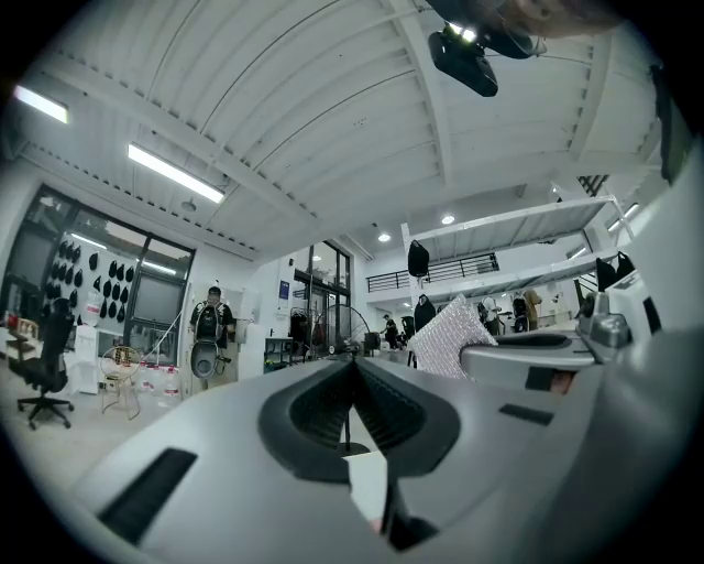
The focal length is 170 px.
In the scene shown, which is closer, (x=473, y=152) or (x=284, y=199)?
(x=473, y=152)

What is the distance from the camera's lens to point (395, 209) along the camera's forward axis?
2.005m

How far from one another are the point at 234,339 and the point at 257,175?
2.538m

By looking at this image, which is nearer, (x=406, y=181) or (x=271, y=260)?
(x=406, y=181)

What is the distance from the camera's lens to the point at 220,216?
7.321ft

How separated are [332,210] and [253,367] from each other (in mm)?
3003

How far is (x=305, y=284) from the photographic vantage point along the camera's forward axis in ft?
16.883

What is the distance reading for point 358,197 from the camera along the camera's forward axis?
6.983ft

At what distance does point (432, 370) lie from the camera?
14.0cm

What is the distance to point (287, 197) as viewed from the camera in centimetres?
202.1

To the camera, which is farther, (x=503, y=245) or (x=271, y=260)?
(x=271, y=260)

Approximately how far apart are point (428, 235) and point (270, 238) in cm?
288.1

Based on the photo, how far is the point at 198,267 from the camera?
7.901ft

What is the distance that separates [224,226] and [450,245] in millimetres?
3436

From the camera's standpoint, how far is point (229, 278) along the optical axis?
9.531 ft

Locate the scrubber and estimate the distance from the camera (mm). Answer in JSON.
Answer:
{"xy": [451, 336], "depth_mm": 131}

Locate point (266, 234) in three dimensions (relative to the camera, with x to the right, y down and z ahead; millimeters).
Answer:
(-1593, -837, 2857)

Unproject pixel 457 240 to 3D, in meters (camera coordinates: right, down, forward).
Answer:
(0.908, -0.327, 1.270)
